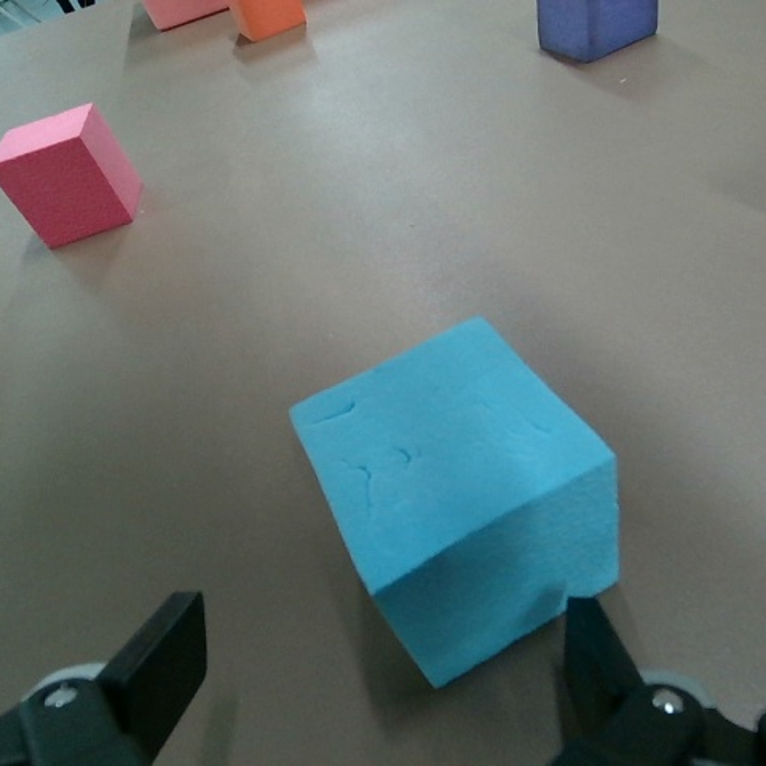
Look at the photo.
Figure out the three-component gripper-frame offset to the blue block located at <581, 31>. (in cm) Just the number. Count right and up and forward as positive. [11.5, 26.9, 28.4]
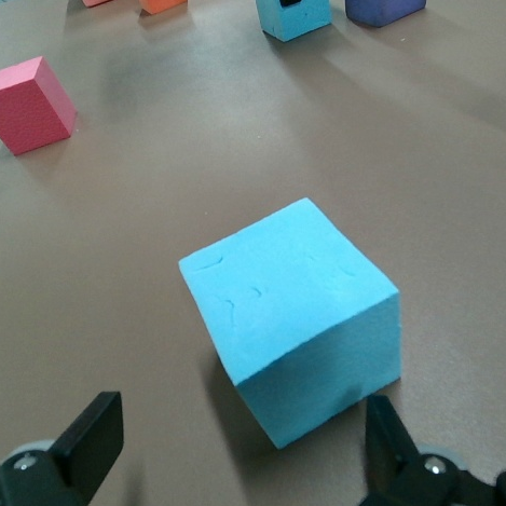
Figure out the three-component gripper-frame offset to the blue block located at <374, 8>. (in cm) Just the number. Positive means right and up and forward. [11.4, 27.4, 28.7]
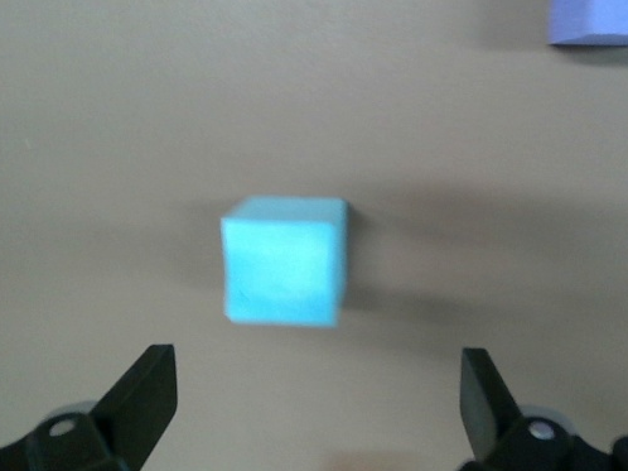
Figure out the three-component gripper-frame offset to the blue block located at <283, 241>. (in cm) Just the number. Use signs: + is right and up and forward. [-2.8, 1.4, 10.8]
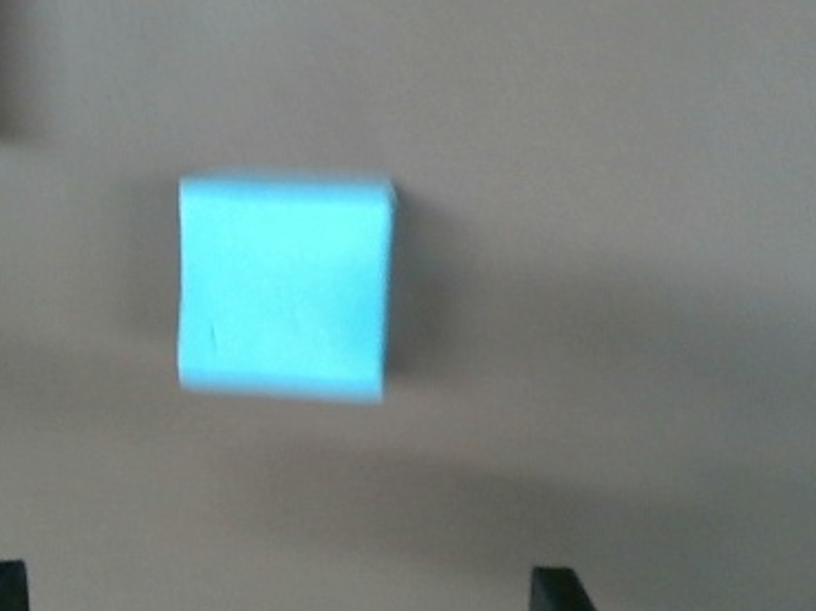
Figure out the three-component gripper-frame offset to the blue block located at <285, 259>. (in cm) Just the number. Positive means right and up and forward. [-0.5, 5.4, 9.4]
